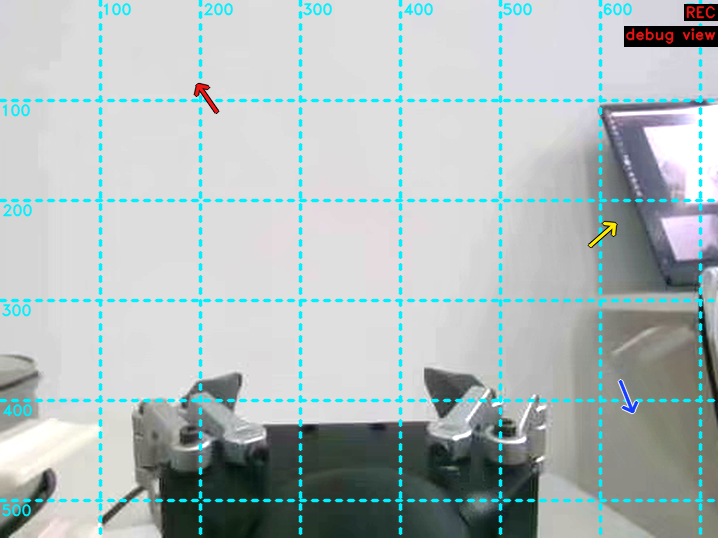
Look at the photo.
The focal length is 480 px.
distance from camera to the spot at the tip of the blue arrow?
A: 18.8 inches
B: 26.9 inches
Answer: B
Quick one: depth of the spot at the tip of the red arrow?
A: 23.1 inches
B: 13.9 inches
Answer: A
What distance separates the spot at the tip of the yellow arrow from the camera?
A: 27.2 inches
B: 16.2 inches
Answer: A
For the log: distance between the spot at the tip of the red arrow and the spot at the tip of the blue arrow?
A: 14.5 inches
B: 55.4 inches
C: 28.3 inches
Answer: C
